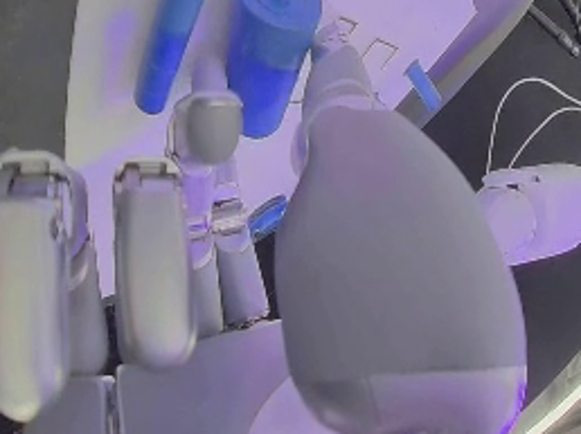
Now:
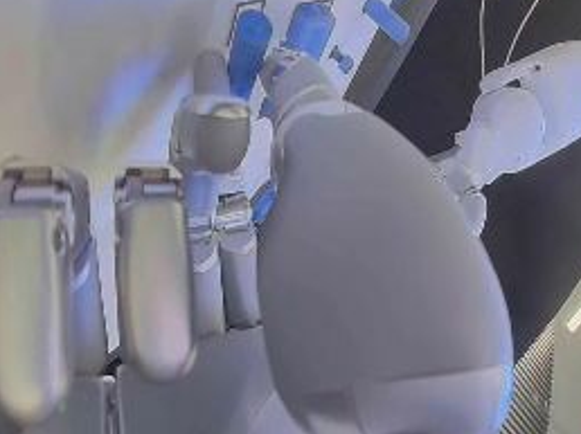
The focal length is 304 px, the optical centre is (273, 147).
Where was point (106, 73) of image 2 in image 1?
[231, 15]
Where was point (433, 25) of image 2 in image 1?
[448, 115]
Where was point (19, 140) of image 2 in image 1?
[143, 29]
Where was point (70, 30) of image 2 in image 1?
out of view
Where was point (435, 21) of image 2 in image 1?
[451, 111]
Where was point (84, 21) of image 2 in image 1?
out of view
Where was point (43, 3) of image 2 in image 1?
out of view
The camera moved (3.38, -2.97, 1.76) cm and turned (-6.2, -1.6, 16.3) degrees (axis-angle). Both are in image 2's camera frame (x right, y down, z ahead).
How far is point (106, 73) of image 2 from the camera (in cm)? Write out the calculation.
Same point in image 1: (231, 15)
Lens distortion: too large to triangulate
Estimated depth ~ 10.3 cm
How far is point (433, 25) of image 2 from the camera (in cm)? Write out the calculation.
Same point in image 1: (448, 115)
Lens distortion: too large to triangulate
Estimated depth ~ 65.4 cm
